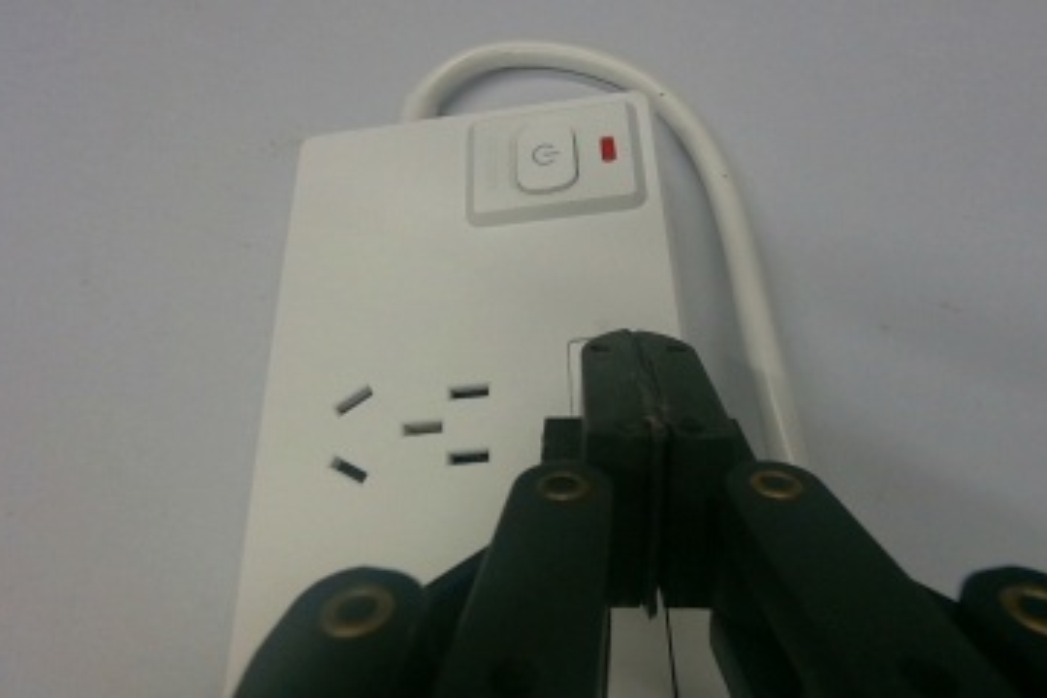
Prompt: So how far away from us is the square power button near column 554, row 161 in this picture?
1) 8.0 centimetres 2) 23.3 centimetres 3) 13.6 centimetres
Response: 3

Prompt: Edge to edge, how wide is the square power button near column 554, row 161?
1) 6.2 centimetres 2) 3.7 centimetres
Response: 2

